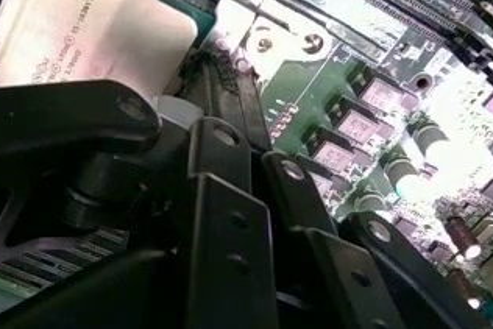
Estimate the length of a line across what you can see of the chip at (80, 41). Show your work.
True size ≈ 3.9 cm
Opposite edges: (18, 12), (167, 83)
Size in the image = sqrt((167 - 18)^2 + (83 - 12)^2) = 165 px
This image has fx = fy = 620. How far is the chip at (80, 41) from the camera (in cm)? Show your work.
Depth = focal length * true size / size in the image = 620 * 3.9 / 165 = 14.7 cm
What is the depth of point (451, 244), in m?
0.19
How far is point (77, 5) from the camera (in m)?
0.14
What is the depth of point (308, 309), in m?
0.09
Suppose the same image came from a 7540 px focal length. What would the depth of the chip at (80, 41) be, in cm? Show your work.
Depth = focal length * true size / size in the image = 7540 * 3.9 / 165 = 178.2 cm
